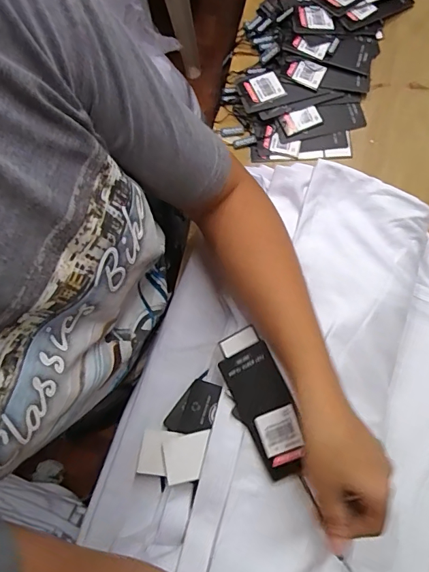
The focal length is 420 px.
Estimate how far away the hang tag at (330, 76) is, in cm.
50.5
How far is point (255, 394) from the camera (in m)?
0.361
